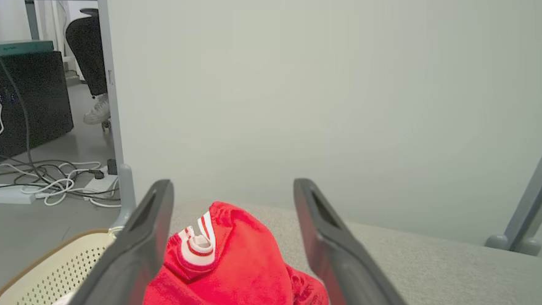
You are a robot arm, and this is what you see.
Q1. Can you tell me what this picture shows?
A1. A gripper's two grey fingers reach toward a bunched-up red cloth with white stripes beside a perforated basket, with a pale panel behind and cables on the floor to the left.

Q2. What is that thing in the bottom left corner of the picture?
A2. It is a cream-coloured basket with small holes in its side.

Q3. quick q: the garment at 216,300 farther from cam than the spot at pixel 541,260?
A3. No.

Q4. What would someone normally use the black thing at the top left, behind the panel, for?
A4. Sitting on

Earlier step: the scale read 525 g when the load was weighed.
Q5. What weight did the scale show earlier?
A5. 525 g

